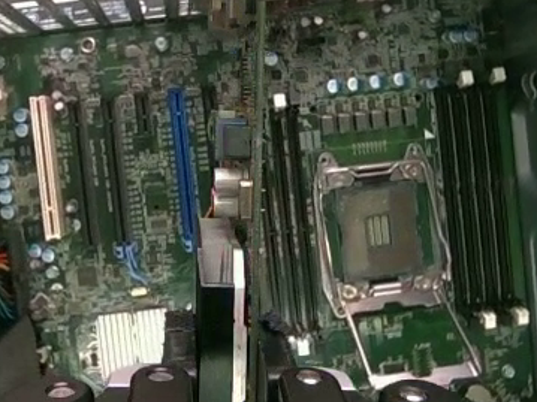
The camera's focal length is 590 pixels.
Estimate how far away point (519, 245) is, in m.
0.366
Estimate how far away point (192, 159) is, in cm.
36.0
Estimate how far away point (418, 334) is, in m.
0.367
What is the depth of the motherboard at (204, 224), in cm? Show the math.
Actual size ≈ 30.7 cm
Opposite edges: (21, 250), (513, 183)
Apparent size = √((513 − 21)² + (250 − 183)²) = 497 px
Depth = focal length × actual size / apparent size = 590 × 30.7 / 497 = 36.4 cm
